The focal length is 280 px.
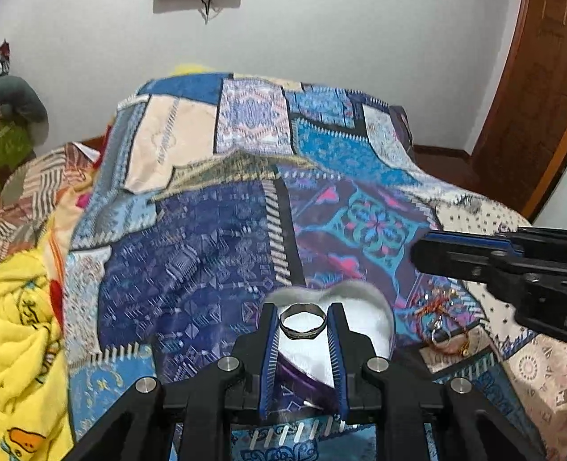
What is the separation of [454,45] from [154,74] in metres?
1.812

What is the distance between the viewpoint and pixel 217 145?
0.536 metres

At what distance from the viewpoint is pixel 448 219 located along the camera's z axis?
1.067ft

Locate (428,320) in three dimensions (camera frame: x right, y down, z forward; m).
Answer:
(0.139, 0.087, 0.228)

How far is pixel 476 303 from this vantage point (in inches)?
9.79

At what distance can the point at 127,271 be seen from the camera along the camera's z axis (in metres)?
0.243

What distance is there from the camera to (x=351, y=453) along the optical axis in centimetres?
13.0

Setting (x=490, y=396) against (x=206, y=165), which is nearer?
(x=490, y=396)

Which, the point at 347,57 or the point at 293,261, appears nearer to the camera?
the point at 293,261

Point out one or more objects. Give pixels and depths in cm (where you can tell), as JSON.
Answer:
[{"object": "white-lined heart-shaped purple box", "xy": [365, 326], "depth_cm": 18.0}, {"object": "wide silver band ring", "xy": [303, 326]}, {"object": "patchwork bed cover", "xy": [196, 268], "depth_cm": 22.9}]

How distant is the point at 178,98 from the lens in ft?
1.835

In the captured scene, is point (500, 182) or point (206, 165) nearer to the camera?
point (206, 165)

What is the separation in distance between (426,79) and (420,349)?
1.820m

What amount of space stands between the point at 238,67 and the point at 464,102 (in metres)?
1.622

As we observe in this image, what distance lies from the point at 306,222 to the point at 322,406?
0.179 meters

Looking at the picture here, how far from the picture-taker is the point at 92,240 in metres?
0.285

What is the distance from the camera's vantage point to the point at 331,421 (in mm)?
148

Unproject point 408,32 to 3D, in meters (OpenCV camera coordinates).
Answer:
(0.699, -1.175, 1.173)
